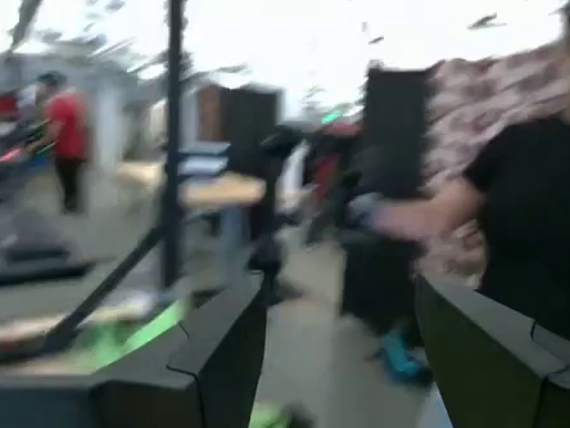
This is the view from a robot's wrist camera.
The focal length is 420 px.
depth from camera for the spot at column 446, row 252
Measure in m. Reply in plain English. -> The distance between the camera and the spot at column 446, row 252 comes out to 2.3 meters.
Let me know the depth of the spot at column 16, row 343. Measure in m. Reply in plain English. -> Measured from the camera, the spot at column 16, row 343 is 0.8 meters away.
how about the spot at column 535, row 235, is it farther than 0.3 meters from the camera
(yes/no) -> Yes.
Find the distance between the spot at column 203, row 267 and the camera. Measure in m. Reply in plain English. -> In this image, the depth of the spot at column 203, row 267 is roughly 3.4 meters.
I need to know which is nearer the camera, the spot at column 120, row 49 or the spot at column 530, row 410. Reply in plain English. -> Measured from the camera, the closer of the spot at column 120, row 49 and the spot at column 530, row 410 is the spot at column 530, row 410.
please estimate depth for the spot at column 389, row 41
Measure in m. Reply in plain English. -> Relative to the camera, the spot at column 389, row 41 sits at a depth of 3.8 meters.
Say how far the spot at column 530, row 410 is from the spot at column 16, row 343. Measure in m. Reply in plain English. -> Measured point to point, the spot at column 530, row 410 and the spot at column 16, row 343 are 0.9 meters apart.
